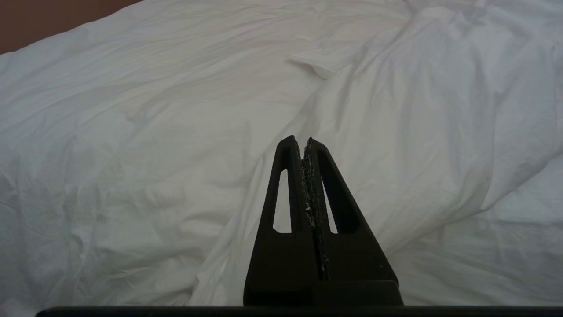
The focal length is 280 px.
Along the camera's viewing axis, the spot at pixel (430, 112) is 0.360 m out.
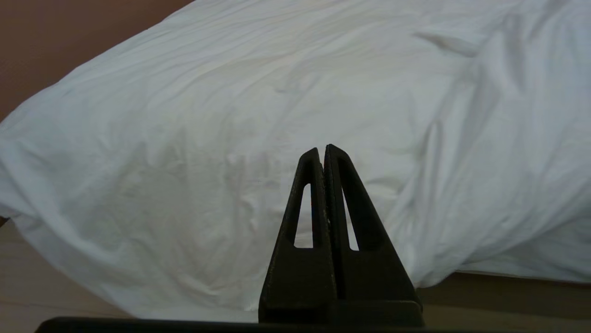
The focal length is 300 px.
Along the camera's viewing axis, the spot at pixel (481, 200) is 0.363 m out.
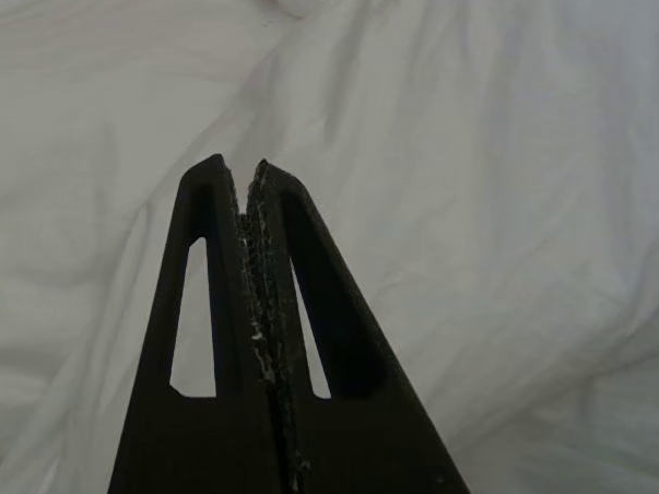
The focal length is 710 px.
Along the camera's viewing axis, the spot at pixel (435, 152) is 0.376 m out.
